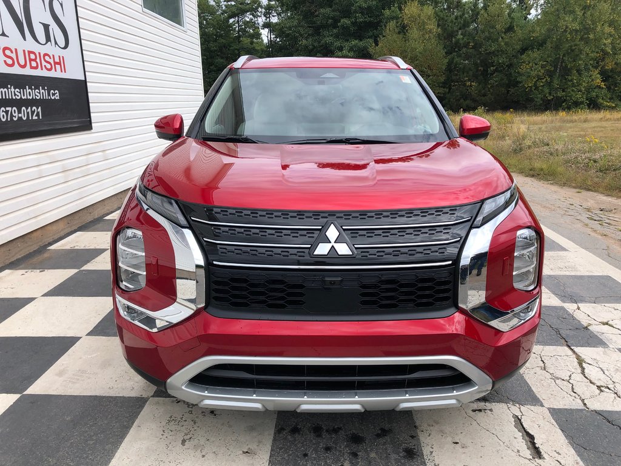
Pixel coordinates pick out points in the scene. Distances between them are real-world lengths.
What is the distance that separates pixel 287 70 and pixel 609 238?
4.00 metres

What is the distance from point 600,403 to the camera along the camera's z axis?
2.25 metres

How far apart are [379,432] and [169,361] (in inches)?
38.1

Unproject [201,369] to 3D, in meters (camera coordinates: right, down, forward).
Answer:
(-0.39, 0.49, 1.67)

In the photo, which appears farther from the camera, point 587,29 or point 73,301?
point 587,29

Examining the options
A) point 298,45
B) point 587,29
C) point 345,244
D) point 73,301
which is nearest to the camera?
point 345,244

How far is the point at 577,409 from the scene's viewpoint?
7.23ft

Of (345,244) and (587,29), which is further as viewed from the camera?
(587,29)

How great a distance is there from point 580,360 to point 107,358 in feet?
8.72

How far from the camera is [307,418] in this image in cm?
213

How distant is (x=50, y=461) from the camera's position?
1.87m

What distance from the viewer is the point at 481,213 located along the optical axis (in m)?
1.73

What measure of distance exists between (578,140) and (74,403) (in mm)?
11828

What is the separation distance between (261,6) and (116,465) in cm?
5420

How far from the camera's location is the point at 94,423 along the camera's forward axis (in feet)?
6.85

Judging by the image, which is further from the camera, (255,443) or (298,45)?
(298,45)

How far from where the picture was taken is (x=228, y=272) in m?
1.66

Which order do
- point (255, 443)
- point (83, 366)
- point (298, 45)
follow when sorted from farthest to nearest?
point (298, 45) > point (83, 366) > point (255, 443)

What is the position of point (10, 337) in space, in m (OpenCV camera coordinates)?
(-1.85, 0.64, 2.88)

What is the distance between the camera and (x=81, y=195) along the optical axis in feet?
18.0

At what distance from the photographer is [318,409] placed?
5.44 ft

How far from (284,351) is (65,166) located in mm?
4531

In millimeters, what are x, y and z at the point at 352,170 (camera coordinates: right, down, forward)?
(175, -260, 1942)
